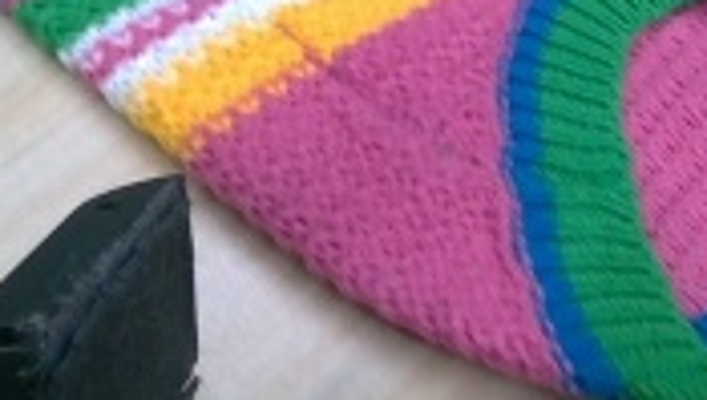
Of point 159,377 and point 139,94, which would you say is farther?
point 139,94

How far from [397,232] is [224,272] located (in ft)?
0.094

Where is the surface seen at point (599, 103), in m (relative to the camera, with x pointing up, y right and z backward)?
(0.018, 0.046, -0.161)

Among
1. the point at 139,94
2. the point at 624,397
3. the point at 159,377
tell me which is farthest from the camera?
the point at 139,94

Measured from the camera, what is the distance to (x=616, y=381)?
13.1 centimetres

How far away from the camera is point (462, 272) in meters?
0.137

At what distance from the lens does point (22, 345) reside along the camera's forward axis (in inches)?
2.62

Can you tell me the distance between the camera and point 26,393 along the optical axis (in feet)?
0.218

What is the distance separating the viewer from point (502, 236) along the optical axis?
0.141m

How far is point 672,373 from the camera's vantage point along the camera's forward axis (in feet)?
0.425

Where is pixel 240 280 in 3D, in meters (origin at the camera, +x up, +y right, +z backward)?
(-0.013, -0.018, -0.143)

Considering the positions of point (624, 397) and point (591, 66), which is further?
point (591, 66)

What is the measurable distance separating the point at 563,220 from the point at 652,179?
2.4 centimetres

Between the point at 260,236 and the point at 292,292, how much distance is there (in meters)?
0.012

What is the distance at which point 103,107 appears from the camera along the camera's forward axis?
159 millimetres

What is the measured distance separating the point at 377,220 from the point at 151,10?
5.9cm

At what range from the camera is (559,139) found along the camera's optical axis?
0.506 feet

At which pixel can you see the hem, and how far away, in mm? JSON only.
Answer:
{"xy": [603, 220], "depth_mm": 146}
